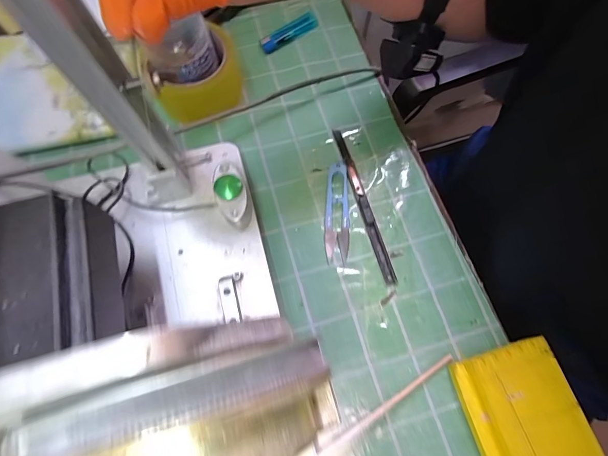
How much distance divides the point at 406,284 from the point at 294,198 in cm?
13.7

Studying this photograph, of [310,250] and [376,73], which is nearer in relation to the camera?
[310,250]

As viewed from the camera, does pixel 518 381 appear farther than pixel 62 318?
Yes

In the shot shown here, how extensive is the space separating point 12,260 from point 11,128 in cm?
23.9

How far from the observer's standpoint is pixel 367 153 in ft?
1.193

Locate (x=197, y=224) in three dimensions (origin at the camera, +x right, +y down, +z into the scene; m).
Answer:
(-0.097, -0.004, 0.320)

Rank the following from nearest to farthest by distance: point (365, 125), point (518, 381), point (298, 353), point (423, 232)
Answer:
point (298, 353) < point (518, 381) < point (423, 232) < point (365, 125)

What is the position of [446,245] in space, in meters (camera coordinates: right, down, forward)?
(0.140, 0.017, 0.327)

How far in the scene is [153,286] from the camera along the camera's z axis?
0.981 feet

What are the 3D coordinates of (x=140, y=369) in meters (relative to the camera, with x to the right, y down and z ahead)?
(-0.047, 0.041, 0.101)

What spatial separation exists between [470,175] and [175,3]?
1.257 feet

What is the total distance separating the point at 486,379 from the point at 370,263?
0.132m

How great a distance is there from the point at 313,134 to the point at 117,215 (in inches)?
8.21

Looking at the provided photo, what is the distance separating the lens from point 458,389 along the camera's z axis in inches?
11.04

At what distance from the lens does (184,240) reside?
31.4 centimetres

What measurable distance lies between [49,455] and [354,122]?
353mm

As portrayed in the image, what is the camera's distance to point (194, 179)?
333 mm

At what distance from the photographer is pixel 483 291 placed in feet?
1.020

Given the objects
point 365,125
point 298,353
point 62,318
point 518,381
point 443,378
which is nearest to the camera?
point 298,353

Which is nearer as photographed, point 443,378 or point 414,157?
point 443,378

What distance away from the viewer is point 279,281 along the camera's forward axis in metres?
0.318

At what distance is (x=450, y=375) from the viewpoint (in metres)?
0.290

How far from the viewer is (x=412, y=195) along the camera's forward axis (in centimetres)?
34.7
